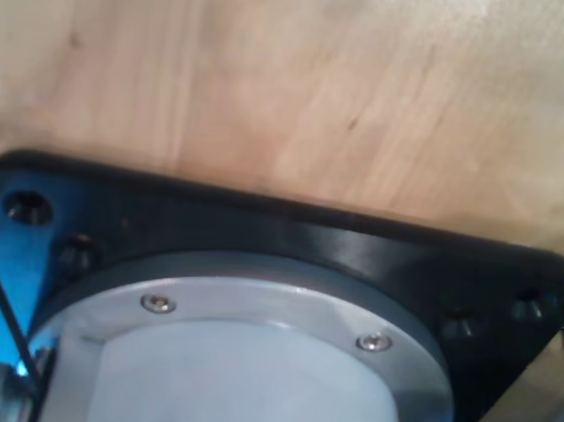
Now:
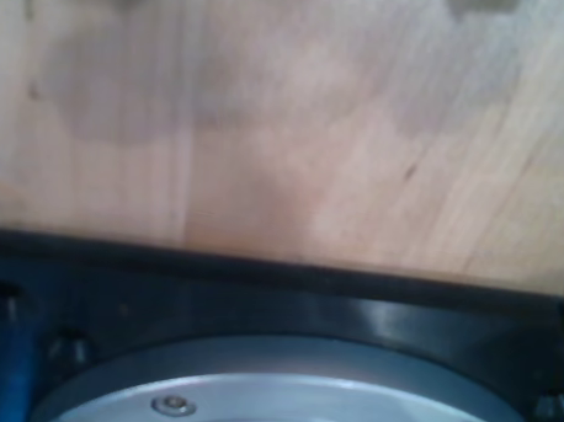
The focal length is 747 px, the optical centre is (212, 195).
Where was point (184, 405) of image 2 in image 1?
[166, 304]
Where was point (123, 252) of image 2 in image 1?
[128, 177]
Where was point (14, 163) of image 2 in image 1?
[50, 96]
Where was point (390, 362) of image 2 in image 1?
[330, 278]
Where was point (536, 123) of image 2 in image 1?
[445, 92]
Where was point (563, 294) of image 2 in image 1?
[466, 233]
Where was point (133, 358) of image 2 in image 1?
[128, 265]
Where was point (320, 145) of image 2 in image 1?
[287, 98]
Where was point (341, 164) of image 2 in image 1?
[302, 114]
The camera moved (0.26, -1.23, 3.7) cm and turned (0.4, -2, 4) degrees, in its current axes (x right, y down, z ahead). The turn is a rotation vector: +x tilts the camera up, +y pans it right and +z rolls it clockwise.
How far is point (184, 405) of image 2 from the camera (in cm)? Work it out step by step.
Same point in image 1: (166, 304)
Lens distortion: small
Without the rotation = (166, 304) rotated by (-0.4, 2, -4) degrees = (200, 311)
Shift in y = 311 - 405 = -94 px
Pixels from centre = 311 - 195 = 116 px
Depth = (focal length · move down - pixels from centre · move ahead) / shift = (747 · (-1.23) - 116 · 3.7) / (-94) = (-918.81 - 429.2) / (-94) = -1348.01 / (-94) = 14.3 cm
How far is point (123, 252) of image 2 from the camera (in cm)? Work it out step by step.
Same point in image 1: (128, 177)
Lens distortion: small
Without the rotation = (128, 177) rotated by (-0.4, 2, -4) degrees = (153, 187)
Shift in y = 187 - 252 = -65 px
Pixels from centre = 187 - 195 = -8 px
Depth = (focal length · move down - pixels from centre · move ahead) / shift = (747 · (-1.23) - (-8) · 3.7) / (-65) = (-918.81 - (-29.6)) / (-65) = -889.21 / (-65) = 13.7 cm
